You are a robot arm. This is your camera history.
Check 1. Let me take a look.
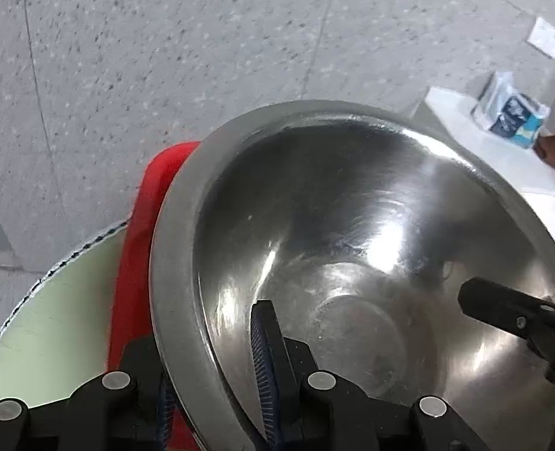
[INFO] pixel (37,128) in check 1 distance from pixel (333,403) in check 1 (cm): 99
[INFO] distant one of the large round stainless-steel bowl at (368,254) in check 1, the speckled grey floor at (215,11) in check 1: speckled grey floor
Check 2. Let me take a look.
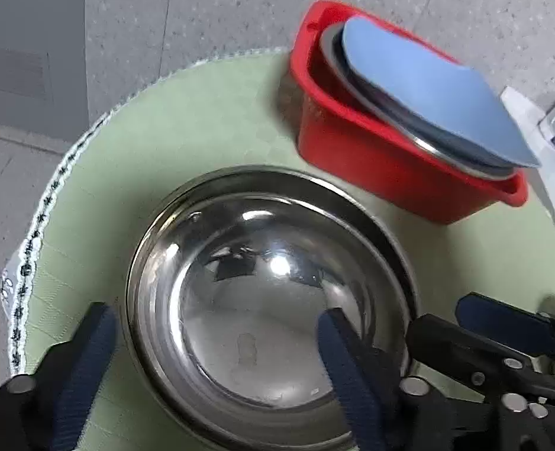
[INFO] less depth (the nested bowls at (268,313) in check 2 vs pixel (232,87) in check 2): nested bowls at (268,313) in check 2
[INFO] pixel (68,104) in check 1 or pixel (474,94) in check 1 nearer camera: pixel (68,104) in check 1
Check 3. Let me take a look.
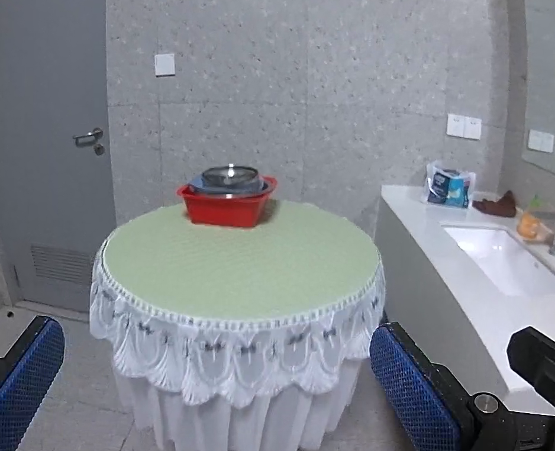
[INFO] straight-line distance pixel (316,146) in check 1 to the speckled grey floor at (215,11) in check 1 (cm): 66
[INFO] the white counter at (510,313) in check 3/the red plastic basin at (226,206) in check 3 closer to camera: white counter
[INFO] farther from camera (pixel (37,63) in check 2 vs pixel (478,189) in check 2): pixel (37,63) in check 2
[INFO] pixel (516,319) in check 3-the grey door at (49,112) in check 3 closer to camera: pixel (516,319) in check 3
